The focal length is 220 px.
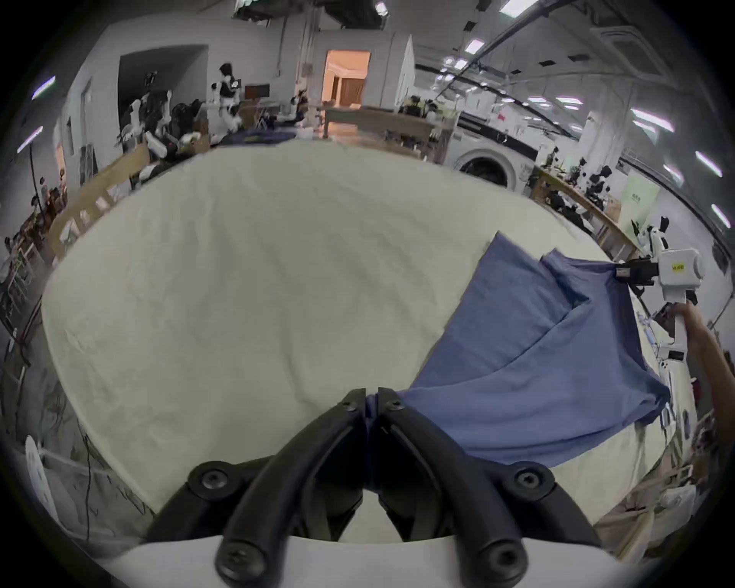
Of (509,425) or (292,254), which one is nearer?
(509,425)

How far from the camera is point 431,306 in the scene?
0.779 feet

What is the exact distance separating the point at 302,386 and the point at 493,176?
157.4cm

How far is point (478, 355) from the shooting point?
0.198 metres

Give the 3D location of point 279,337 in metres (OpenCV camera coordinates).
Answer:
(-0.080, 0.039, 0.186)

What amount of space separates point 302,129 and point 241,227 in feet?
12.606

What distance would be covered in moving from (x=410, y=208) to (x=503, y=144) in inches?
46.57

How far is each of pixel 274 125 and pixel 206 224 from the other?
12.998 feet

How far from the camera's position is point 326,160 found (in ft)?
1.816

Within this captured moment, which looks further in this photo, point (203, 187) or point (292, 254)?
point (203, 187)

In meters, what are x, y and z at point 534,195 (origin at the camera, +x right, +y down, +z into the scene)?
(1.180, -0.708, 1.149)

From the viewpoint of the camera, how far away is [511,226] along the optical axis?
0.473 m

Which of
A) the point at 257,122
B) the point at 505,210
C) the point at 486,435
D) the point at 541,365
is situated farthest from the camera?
the point at 257,122

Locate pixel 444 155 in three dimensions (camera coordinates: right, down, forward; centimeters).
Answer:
(48.1, -87.4, 113.4)

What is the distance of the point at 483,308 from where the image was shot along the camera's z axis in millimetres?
242

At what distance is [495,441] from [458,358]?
8.8 cm

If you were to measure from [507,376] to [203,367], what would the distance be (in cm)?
28.6

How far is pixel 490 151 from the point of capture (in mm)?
1010

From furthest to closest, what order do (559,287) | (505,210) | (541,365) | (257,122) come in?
(257,122)
(505,210)
(559,287)
(541,365)

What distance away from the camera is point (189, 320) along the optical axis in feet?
0.577

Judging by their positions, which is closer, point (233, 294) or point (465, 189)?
point (233, 294)

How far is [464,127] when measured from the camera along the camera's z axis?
95.3 centimetres

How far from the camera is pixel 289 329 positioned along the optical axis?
193 mm
